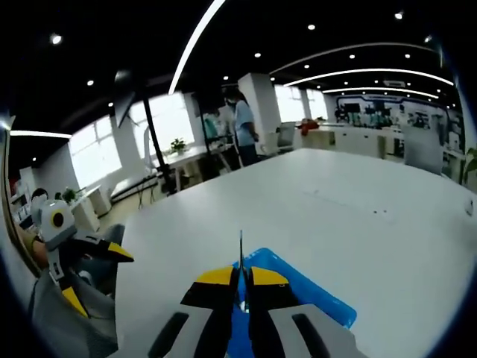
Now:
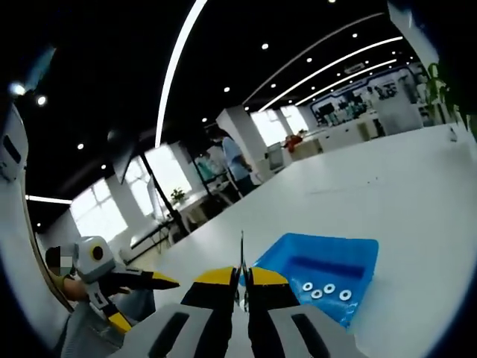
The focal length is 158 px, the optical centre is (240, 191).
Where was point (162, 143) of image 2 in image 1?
[176, 90]
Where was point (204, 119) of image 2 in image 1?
[226, 77]
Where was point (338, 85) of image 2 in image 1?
[372, 91]
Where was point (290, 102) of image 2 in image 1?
[318, 87]
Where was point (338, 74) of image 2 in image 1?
[376, 82]
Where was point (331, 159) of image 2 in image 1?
[342, 162]
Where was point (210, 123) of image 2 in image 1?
[230, 82]
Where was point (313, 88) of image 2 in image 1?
[346, 83]
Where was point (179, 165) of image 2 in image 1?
[187, 115]
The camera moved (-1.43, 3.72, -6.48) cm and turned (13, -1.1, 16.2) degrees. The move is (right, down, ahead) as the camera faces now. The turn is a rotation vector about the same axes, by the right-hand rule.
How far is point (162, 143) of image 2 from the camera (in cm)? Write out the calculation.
Match in image 1: (176, 90)
Lens distortion: too large to triangulate
Depth by eye ≈ 400.6 cm
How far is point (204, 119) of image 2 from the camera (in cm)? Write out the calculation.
Match in image 1: (226, 77)
Lens distortion: too large to triangulate
Depth by eye ≈ 408.6 cm
